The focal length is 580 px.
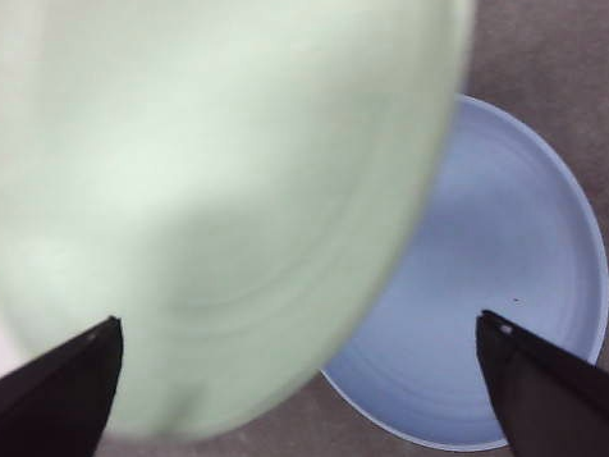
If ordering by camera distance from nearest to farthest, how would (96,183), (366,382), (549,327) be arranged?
(96,183), (549,327), (366,382)

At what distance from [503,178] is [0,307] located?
9.34 inches

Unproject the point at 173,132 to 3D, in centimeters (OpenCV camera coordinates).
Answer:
(-4.6, -3.4, 20.1)

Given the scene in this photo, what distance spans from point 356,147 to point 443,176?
168 millimetres

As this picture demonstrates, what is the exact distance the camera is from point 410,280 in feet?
1.164

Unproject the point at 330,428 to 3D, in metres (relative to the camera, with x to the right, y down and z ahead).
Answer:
(0.019, 0.145, 0.425)

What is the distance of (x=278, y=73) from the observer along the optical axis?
0.592 feet

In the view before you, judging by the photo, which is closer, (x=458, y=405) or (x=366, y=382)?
(x=458, y=405)

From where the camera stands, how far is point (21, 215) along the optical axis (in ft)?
0.730

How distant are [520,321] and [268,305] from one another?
183mm

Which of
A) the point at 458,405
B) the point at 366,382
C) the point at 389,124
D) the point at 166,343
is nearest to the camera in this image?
the point at 389,124

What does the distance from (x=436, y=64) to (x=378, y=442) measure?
30.9cm

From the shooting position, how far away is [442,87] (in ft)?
0.497

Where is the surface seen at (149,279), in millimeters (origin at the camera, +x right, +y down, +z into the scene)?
(-55, 18, 204)

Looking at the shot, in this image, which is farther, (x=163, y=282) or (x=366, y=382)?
(x=366, y=382)

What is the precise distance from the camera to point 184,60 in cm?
19.6

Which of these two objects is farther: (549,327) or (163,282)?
(549,327)

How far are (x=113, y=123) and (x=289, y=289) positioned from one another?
94mm

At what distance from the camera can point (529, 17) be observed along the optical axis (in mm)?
287

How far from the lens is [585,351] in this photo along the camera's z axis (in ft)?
0.907

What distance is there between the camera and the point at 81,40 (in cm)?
20.9

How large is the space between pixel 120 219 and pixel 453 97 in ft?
0.412

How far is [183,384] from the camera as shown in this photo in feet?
0.576
